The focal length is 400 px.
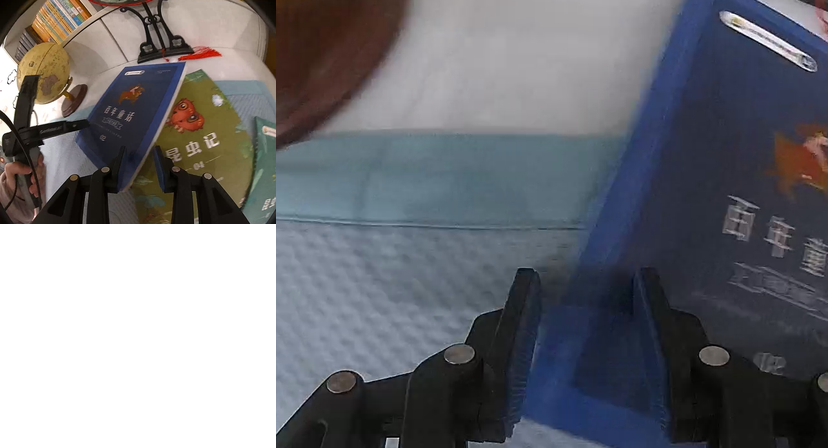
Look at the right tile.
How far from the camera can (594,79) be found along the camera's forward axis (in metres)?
0.160

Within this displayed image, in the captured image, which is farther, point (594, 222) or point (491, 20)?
point (491, 20)

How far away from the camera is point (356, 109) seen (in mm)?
141

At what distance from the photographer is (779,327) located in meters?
0.126

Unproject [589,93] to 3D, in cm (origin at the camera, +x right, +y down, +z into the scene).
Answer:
(1.5, -5.4, 15.8)

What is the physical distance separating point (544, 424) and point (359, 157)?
0.112 meters

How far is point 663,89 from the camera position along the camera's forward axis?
14.6cm

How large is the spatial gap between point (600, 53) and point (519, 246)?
94 mm

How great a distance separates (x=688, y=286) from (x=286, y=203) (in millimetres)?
147

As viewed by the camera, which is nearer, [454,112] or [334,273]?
[334,273]

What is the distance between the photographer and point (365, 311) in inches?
4.76

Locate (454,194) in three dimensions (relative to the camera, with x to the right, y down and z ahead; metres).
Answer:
(-0.034, -0.010, 0.135)

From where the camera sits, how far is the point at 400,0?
5.99 inches

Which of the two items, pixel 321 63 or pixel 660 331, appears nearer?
pixel 660 331

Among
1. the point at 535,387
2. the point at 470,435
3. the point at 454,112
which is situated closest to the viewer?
the point at 470,435

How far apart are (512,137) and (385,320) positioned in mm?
80

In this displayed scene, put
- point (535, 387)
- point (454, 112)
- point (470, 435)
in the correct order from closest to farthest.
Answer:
point (470, 435) → point (535, 387) → point (454, 112)

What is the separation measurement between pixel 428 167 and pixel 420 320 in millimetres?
53

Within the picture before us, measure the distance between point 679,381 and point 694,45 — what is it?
0.141m

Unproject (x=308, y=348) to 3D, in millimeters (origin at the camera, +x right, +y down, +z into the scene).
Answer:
(-84, 45, 114)

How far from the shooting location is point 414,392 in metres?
0.070

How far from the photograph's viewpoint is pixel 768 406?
0.060m

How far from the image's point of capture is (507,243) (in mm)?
134
